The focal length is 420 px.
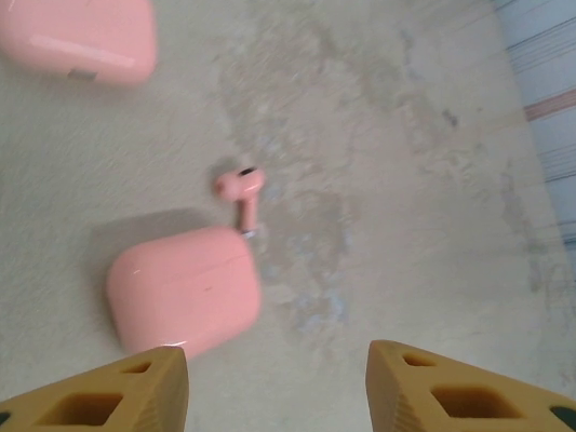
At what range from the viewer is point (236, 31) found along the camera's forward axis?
0.745 feet

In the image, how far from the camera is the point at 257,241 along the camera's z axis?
0.675ft

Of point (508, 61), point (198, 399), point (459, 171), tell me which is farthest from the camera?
point (508, 61)

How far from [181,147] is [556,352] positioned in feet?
1.696

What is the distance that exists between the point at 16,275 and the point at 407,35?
388mm

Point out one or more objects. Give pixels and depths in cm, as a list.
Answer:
- earbud [242, 191]: 19.2 cm

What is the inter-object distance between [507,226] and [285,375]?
38.1 centimetres

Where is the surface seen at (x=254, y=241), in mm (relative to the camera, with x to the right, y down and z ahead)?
(-16, 12, 204)

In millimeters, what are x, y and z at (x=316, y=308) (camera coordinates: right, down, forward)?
(15, 49, 225)

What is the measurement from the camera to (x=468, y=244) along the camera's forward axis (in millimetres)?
390

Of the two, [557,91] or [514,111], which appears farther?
[557,91]

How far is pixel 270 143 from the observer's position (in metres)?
0.228

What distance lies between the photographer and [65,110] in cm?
15.1

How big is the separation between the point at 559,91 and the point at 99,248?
77.7 cm

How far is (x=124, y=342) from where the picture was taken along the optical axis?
0.140m

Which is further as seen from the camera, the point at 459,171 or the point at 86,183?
the point at 459,171

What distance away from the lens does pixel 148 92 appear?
17.9 centimetres

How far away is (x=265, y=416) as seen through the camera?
0.612ft
